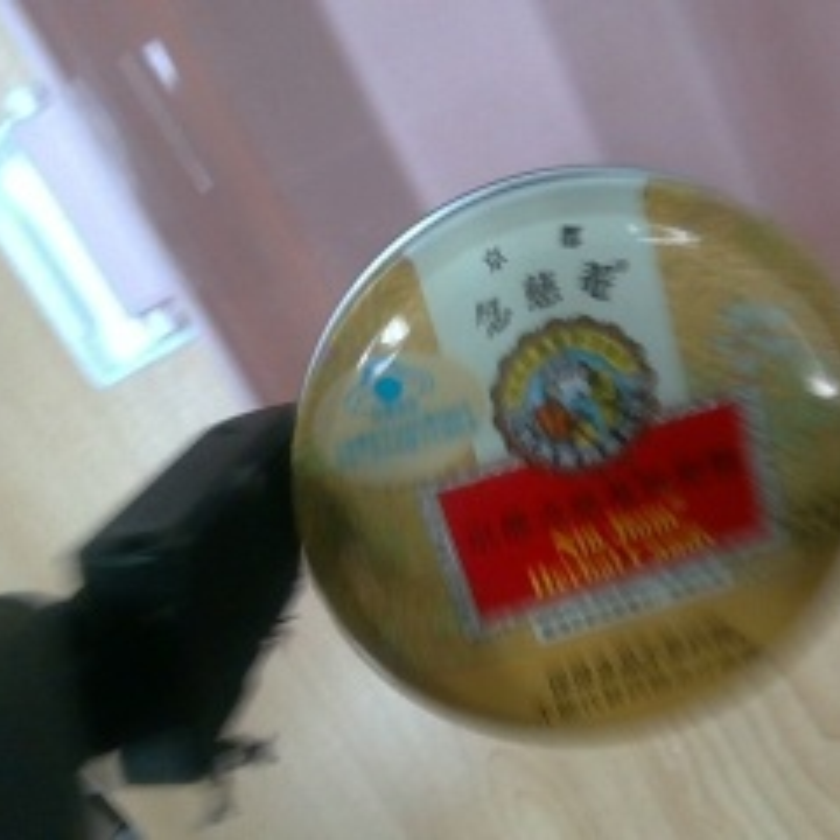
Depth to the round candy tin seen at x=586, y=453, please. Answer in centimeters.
That's 8.3 cm.
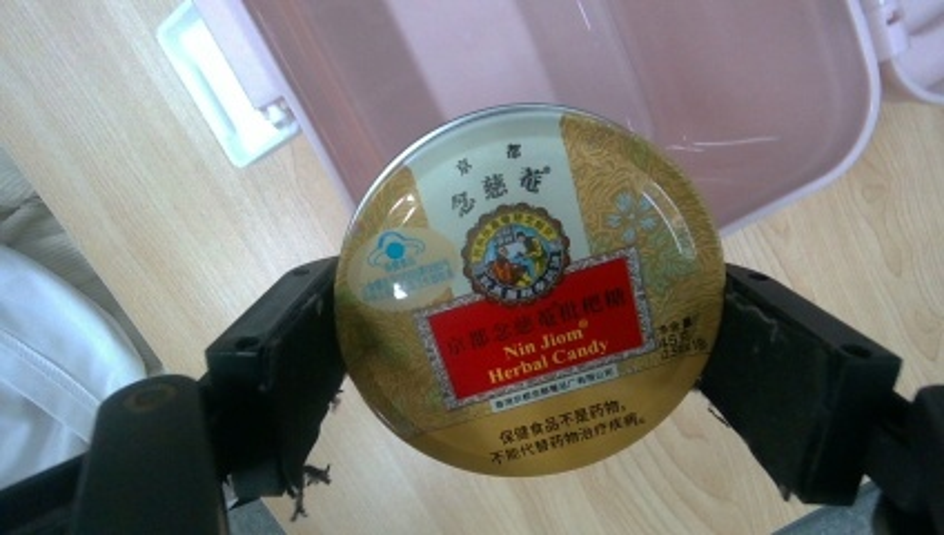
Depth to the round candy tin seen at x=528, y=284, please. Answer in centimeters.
That's 8.1 cm.
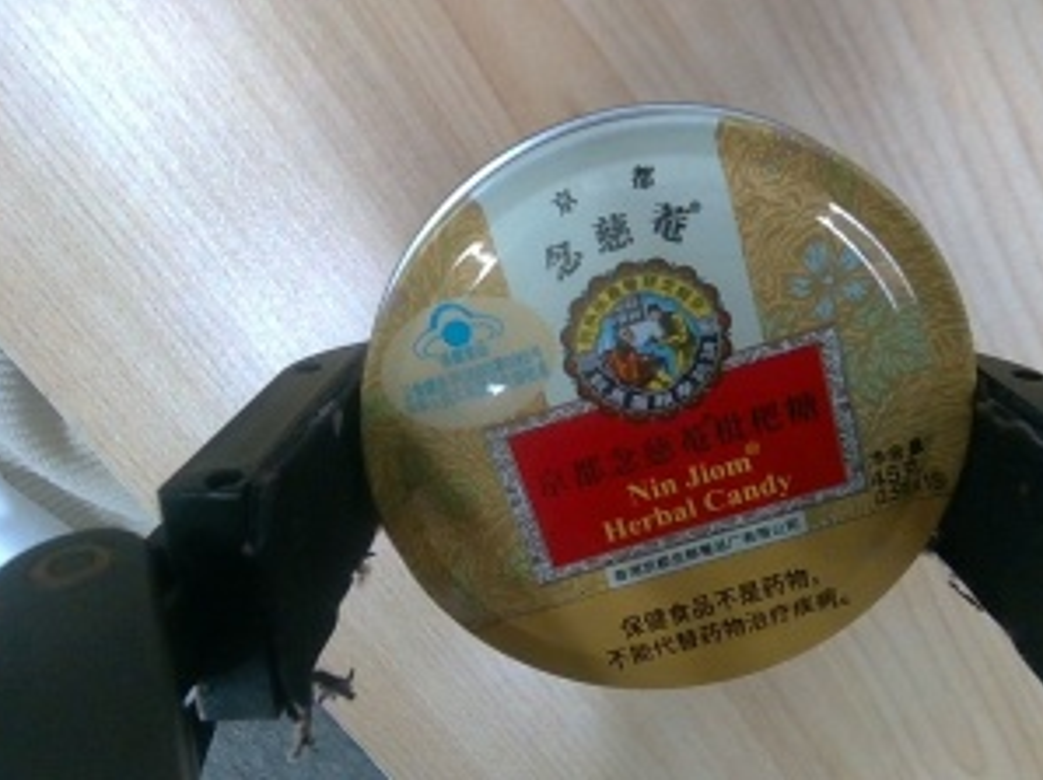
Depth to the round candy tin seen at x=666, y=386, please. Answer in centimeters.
That's 8.0 cm.
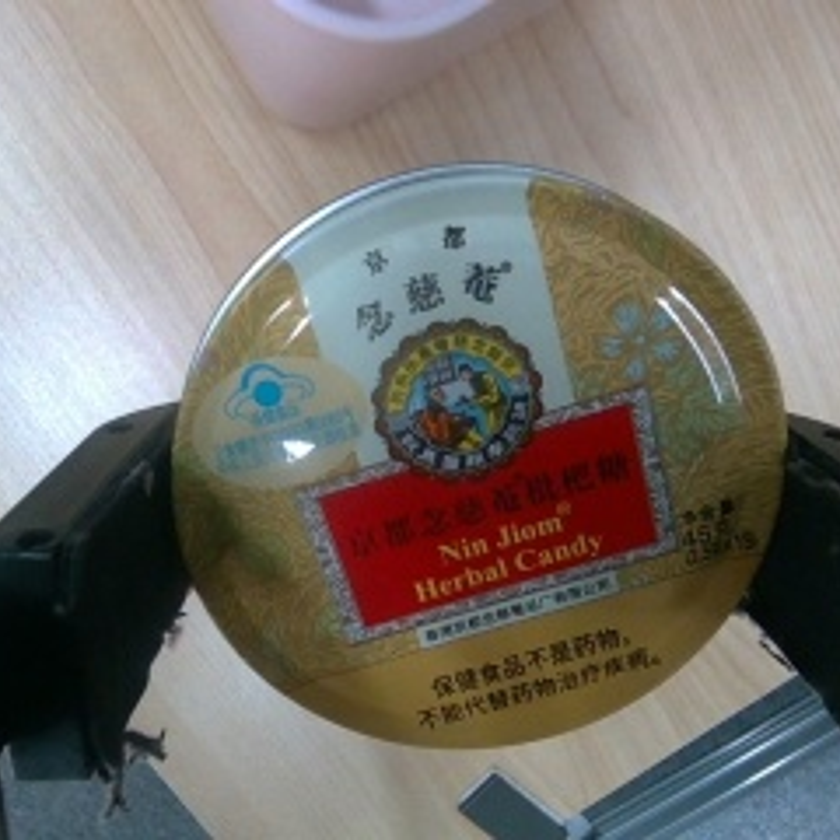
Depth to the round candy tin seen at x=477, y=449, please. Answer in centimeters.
That's 8.1 cm.
